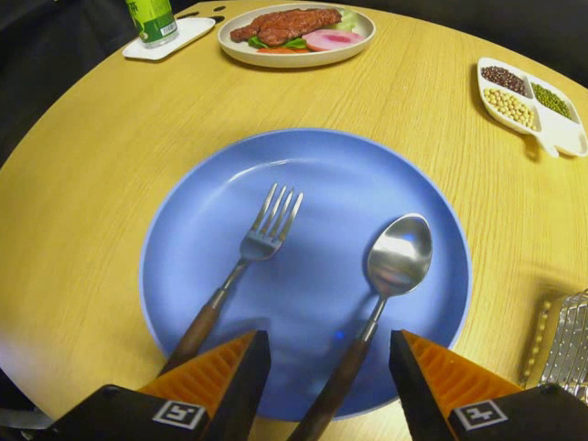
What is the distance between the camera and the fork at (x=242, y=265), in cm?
around 18.2 cm
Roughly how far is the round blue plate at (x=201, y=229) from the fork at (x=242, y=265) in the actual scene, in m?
around 0.043 m
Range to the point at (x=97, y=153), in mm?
around 257 mm
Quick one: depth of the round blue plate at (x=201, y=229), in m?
around 0.198 m
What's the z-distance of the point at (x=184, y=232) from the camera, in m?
around 0.195 m
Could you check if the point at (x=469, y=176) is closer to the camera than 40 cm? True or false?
true
